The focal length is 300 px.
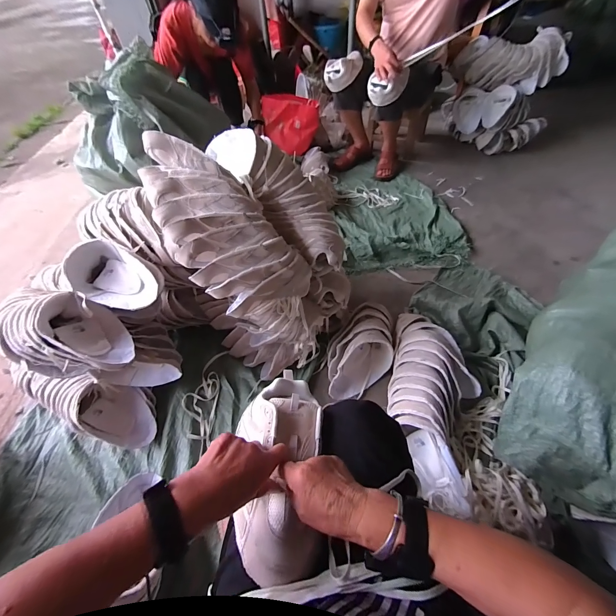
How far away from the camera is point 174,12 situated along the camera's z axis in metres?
1.318

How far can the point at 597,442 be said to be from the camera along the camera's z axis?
1.833 feet

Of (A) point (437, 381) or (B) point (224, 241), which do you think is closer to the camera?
(B) point (224, 241)

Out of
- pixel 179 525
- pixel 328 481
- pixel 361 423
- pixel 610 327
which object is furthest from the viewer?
pixel 610 327

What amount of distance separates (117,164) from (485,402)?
148.8cm

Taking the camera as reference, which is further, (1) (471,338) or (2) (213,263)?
(1) (471,338)

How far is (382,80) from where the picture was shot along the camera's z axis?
4.248ft

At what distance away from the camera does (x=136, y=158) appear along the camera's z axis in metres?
1.100

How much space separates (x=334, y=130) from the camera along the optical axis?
182.2 centimetres

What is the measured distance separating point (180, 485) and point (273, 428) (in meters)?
0.146

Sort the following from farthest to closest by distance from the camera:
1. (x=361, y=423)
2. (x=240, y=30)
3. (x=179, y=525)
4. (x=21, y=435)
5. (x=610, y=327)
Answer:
(x=240, y=30)
(x=21, y=435)
(x=610, y=327)
(x=361, y=423)
(x=179, y=525)

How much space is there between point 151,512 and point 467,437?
77.4 cm

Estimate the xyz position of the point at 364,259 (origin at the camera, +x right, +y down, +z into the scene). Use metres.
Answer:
(0.238, -0.204, 1.266)

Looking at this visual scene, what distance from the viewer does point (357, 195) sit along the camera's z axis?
154.9 cm

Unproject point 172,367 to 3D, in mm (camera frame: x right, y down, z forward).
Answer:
(-388, 171, 867)

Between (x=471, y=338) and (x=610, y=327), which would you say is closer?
(x=610, y=327)

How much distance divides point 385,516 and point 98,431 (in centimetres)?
82.5

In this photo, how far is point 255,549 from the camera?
1.260 ft

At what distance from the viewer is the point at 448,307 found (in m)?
1.031

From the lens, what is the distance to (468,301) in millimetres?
1016

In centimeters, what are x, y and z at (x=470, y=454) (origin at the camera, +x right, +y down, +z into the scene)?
(40.2, 36.2, 74.9)

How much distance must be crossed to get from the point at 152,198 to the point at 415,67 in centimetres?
146.8

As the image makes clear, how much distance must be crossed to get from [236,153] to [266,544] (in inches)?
33.75
